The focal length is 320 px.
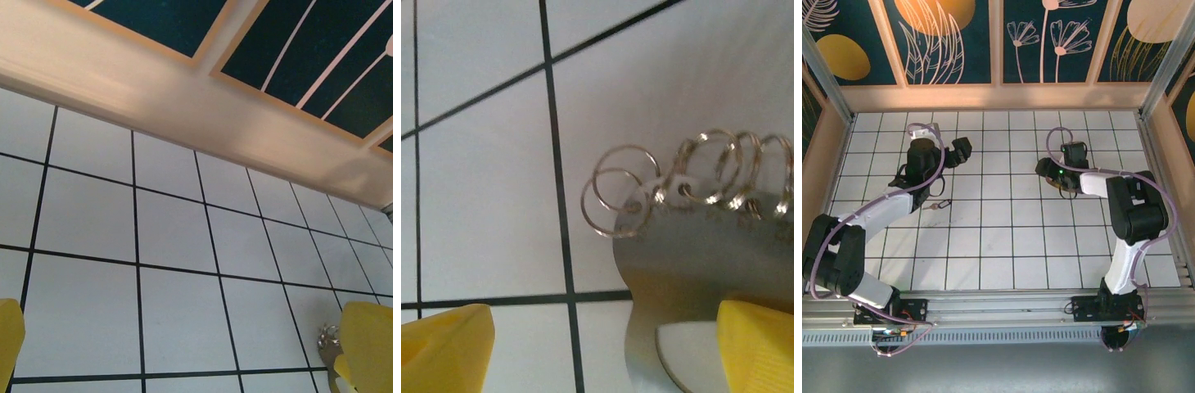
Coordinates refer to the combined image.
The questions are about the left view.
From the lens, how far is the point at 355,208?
0.665 metres

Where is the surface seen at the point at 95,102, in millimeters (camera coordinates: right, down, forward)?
(-135, -125, 424)

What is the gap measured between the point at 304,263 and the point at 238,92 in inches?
10.15

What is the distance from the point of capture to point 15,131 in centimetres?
33.2

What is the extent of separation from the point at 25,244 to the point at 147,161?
0.188 metres

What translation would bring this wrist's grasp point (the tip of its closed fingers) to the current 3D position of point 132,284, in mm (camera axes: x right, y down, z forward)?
(-57, 49, 210)

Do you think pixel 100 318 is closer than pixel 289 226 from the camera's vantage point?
Yes

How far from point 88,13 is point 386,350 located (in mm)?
384

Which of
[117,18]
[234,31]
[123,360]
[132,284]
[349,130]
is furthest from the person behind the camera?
[349,130]

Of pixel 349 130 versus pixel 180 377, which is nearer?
pixel 180 377

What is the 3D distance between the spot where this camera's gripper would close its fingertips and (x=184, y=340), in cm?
22.9

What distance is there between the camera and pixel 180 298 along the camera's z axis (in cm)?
32.4

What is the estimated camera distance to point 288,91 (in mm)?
467

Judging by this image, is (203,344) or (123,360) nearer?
(123,360)

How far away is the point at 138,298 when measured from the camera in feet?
0.978

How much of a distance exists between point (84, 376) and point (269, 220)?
12.99 inches

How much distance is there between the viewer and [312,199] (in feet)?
1.943

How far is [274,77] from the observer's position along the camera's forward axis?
0.445 m

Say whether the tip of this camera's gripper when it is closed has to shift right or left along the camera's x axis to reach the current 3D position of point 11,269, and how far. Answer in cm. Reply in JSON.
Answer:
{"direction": "left", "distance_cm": 14.6}

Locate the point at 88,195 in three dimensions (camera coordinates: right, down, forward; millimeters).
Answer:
(-114, -1, 337)

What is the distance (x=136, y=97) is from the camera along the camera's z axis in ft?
1.411

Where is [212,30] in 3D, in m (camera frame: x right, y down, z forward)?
(0.018, -0.194, 0.378)

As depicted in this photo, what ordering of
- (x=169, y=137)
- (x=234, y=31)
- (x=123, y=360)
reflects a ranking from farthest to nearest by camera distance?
(x=169, y=137) → (x=234, y=31) → (x=123, y=360)

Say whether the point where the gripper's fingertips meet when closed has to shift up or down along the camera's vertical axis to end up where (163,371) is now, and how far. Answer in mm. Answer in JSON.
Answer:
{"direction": "down", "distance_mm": 115}

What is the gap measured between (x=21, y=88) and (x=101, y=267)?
24.8 cm

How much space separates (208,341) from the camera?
1.025 feet

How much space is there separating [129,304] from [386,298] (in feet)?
1.433
